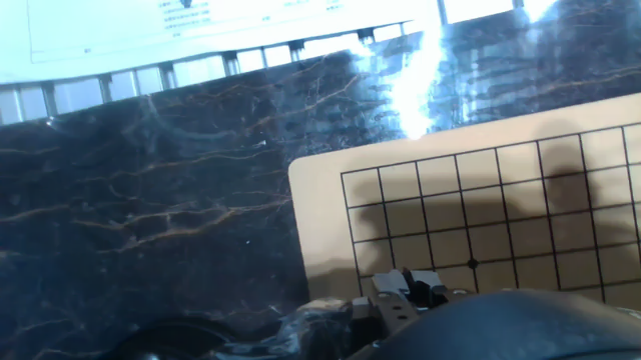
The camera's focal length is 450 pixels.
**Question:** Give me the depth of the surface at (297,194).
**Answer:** 0.267 m

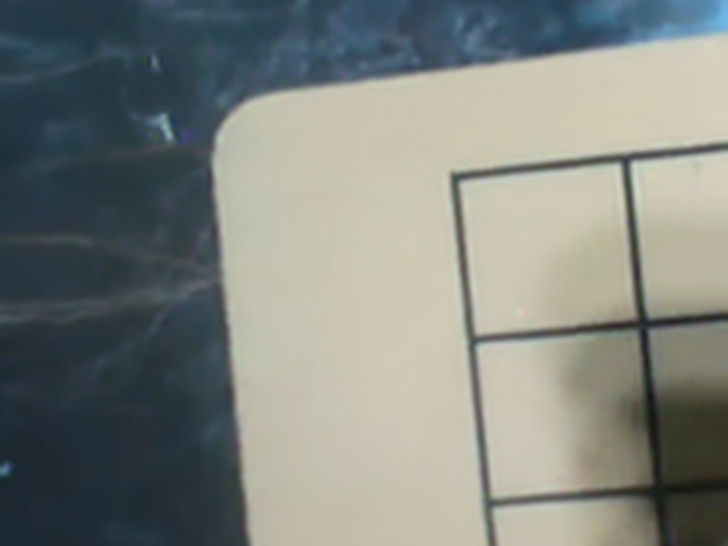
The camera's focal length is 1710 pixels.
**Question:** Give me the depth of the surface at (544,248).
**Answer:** 0.233 m

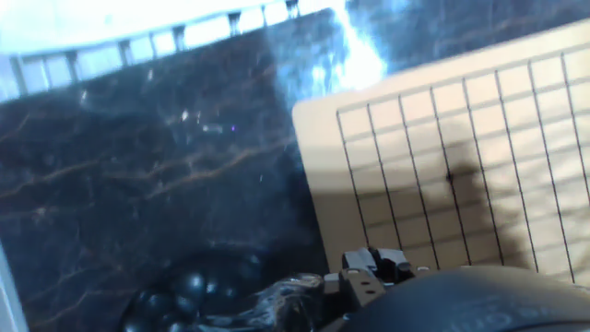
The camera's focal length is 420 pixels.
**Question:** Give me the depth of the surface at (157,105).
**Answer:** 0.329 m

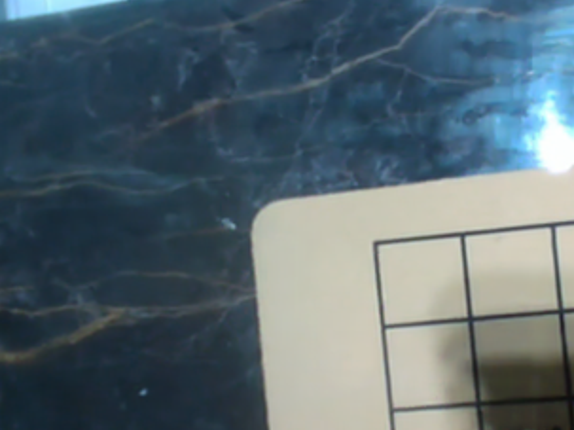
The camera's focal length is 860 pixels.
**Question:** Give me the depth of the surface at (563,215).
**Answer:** 0.216 m

